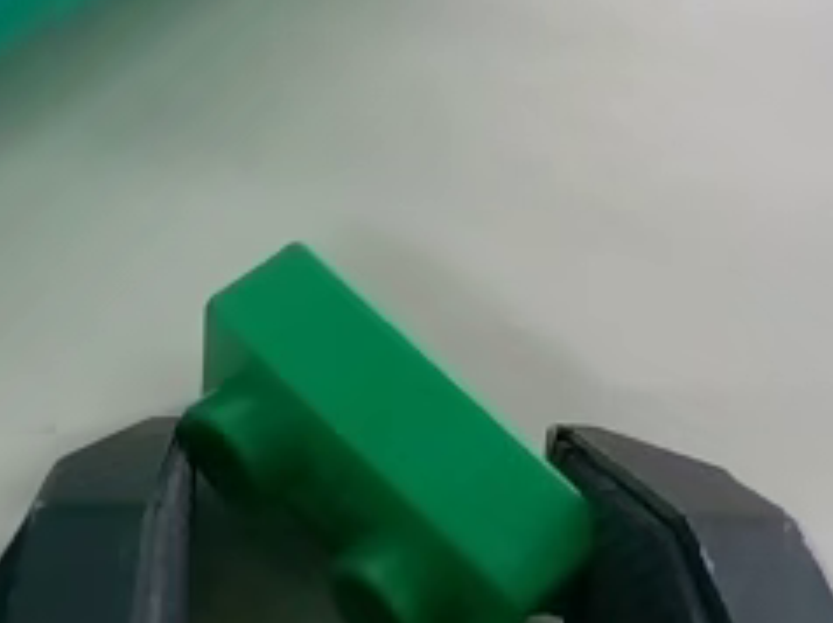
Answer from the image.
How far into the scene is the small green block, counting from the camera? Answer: Roughly 8.7 centimeters.
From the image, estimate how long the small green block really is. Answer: It's about 3.0 centimeters long.
